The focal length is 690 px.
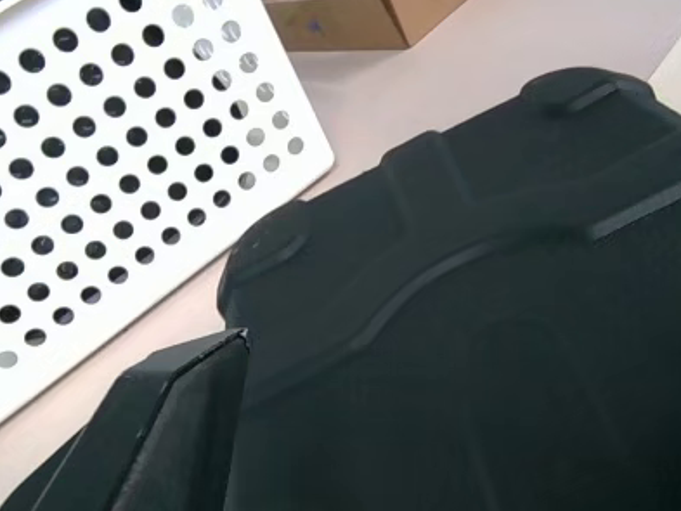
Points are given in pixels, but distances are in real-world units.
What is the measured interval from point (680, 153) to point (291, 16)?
40.3 cm

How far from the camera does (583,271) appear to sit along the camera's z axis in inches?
5.11

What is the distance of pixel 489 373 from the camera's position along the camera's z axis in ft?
0.397

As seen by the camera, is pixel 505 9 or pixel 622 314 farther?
pixel 505 9

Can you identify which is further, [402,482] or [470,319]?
[470,319]

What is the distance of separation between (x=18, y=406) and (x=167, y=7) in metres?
0.180

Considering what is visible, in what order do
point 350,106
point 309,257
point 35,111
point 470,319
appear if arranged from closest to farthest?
point 470,319, point 309,257, point 35,111, point 350,106

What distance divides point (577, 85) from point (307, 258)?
86 millimetres

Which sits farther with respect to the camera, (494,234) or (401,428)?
(494,234)

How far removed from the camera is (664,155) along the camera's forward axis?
0.144 meters

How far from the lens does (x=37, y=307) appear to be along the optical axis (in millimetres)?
301

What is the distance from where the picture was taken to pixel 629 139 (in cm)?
15.5

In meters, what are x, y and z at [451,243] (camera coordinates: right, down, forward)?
(0.025, -0.003, 0.155)

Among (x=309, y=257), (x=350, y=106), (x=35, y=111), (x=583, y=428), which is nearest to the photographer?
(x=583, y=428)

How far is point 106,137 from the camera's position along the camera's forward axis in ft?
0.973

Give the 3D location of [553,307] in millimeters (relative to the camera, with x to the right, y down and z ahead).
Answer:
(40, 10, 126)

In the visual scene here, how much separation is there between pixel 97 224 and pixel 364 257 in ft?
0.574

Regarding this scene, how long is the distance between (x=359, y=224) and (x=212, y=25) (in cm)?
16.4

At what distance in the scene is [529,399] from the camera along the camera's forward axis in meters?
0.112

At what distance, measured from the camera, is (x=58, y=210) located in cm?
29.6

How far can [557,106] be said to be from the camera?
0.179m

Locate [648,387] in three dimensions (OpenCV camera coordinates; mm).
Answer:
(49, 21, 102)
